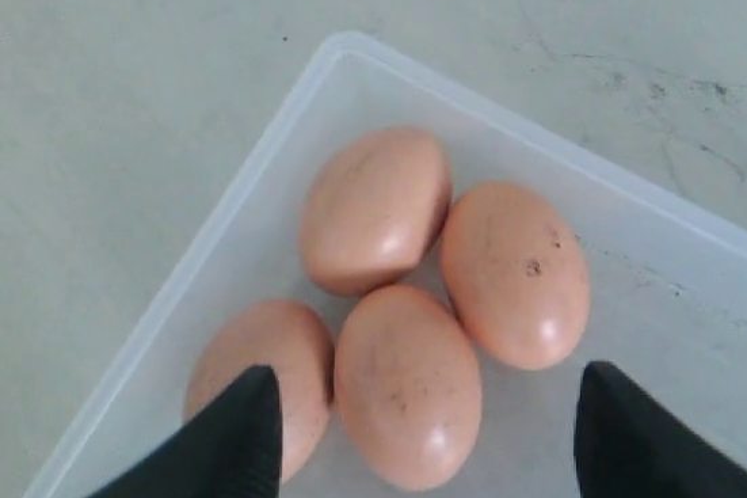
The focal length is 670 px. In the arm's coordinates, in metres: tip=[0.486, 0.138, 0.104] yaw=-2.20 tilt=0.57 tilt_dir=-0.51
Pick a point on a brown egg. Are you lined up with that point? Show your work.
Brown egg: pixel (408, 381)
Spot straight below the gripper: (441, 398)
Error right in the image ≈ -0.008 m
Error up in the image ≈ 0.004 m
Image right, in the arm's axes = (cos(yaw), sin(yaw)) = (cos(-2.20), sin(-2.20)) = (-0.589, -0.808)
Image up, in the arm's axes = (-sin(yaw), cos(yaw)) = (0.808, -0.589)
Move = error right × image right + error up × image up = -0.008 × (-0.589, -0.808) + 0.004 × (0.808, -0.589) = (0.008, 0.004) m
Target = tip + move = (0.486, 0.138) + (0.008, 0.004) = (0.494, 0.142) m
Distance to move = √(0.008² + 0.004²) = 0.009 m
Lined up (within 0.02 m)? 0.009 < 0.02, so yes
